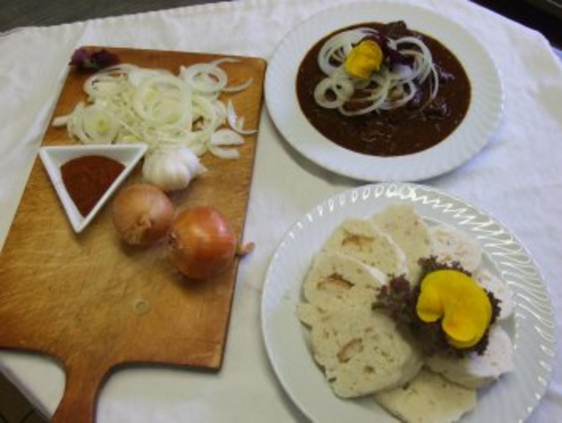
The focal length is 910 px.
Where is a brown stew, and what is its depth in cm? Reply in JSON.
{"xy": [397, 120], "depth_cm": 95.4}
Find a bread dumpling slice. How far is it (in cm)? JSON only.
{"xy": [362, 352], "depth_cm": 77.6}
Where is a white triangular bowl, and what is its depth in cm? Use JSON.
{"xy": [81, 151], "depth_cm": 92.5}
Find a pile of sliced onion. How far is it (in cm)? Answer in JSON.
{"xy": [159, 108], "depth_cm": 96.5}
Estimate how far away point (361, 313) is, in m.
0.778
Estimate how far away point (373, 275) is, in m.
0.791
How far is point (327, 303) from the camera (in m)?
0.814
